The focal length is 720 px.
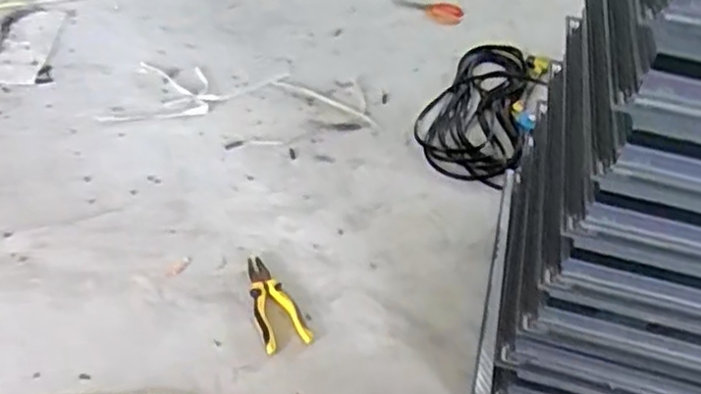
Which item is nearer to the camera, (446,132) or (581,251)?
(581,251)

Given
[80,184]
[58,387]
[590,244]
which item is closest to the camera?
[590,244]

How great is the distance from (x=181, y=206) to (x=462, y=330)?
53.5 cm

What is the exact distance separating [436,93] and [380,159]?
0.36m

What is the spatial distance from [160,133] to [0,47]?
40.5 cm

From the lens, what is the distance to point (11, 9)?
157.9 centimetres

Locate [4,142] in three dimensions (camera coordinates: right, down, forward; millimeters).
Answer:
(-640, -101, 1334)

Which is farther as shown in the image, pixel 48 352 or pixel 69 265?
pixel 69 265

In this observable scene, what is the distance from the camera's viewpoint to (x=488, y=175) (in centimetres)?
143.6

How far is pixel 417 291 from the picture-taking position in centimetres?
116.5

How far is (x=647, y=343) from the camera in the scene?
0.84 m

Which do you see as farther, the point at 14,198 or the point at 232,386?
the point at 14,198

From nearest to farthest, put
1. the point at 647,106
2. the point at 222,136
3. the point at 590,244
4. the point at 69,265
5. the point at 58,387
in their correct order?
the point at 647,106, the point at 590,244, the point at 58,387, the point at 69,265, the point at 222,136

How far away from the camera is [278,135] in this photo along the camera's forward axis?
4.835ft

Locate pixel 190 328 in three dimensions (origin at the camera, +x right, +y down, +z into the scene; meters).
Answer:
(-0.238, 0.197, 1.077)

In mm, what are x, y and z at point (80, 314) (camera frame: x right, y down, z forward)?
(-402, 175, 1073)

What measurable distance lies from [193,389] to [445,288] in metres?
0.42

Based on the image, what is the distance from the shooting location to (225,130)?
1450mm

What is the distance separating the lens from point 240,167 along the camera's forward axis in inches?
54.80

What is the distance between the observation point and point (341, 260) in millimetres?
1245

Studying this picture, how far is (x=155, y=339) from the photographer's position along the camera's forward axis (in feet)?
3.44

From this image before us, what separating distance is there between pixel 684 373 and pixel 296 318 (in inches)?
21.55

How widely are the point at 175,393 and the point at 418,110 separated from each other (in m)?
0.86
